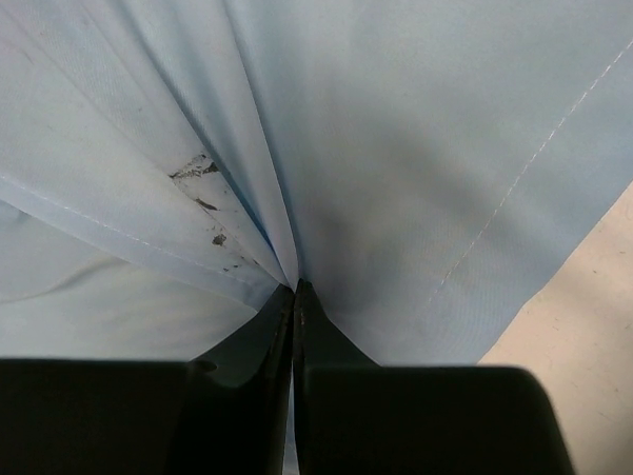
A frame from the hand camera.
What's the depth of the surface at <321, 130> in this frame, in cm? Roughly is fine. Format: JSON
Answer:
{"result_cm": 12}
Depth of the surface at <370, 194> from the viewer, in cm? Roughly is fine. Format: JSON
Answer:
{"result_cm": 13}
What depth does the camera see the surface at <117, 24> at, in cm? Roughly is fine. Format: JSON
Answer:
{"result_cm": 12}
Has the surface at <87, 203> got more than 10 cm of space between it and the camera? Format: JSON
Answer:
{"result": true}
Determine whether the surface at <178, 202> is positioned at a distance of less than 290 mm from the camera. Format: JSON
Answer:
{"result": true}
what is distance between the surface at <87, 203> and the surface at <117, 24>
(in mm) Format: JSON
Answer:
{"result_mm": 57}
